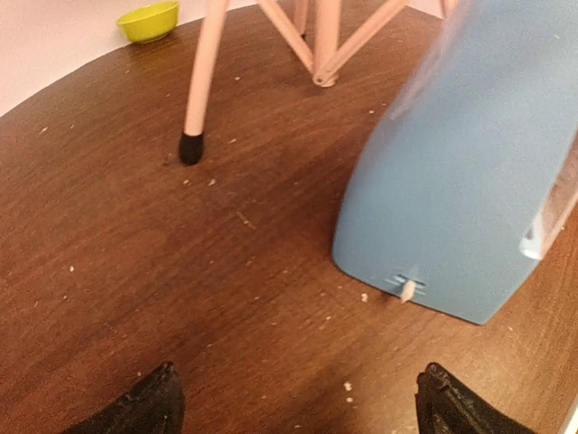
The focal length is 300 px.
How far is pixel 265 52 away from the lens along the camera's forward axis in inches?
13.64

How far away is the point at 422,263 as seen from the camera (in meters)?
0.14

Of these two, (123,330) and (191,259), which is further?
(191,259)

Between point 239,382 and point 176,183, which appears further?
point 176,183

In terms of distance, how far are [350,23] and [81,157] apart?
45.2 cm

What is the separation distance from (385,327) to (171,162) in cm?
19.8

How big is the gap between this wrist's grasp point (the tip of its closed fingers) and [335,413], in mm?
55

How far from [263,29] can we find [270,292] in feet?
1.39

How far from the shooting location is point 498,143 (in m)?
0.08

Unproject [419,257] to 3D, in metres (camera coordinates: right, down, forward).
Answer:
(0.058, 0.014, 0.136)

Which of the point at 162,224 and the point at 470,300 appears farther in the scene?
the point at 162,224

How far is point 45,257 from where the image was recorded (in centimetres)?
17.6

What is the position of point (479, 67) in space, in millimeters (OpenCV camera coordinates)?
(57, -50, 75)

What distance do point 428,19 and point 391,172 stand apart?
1.981ft

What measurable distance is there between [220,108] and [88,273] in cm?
18.7

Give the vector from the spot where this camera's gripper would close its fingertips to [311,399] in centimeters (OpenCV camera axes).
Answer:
(0.6, 3.2, 4.0)

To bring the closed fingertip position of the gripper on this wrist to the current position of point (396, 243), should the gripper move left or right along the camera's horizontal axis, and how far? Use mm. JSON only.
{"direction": "right", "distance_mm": 45}

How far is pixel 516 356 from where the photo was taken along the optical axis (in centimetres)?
13.8

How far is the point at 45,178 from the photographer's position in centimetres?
22.4

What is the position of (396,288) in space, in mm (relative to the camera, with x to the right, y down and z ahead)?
(55, 34, 158)

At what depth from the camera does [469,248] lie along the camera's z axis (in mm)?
118

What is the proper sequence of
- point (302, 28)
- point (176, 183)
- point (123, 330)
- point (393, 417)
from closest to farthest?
1. point (393, 417)
2. point (123, 330)
3. point (176, 183)
4. point (302, 28)

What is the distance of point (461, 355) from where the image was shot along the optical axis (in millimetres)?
143

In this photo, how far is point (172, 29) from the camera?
40.4 centimetres

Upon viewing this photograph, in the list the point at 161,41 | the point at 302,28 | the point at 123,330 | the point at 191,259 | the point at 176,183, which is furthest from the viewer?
the point at 161,41

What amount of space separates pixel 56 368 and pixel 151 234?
0.363ft

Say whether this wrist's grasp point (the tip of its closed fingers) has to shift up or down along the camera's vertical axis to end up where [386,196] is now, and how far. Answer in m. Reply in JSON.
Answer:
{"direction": "up", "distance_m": 0.065}
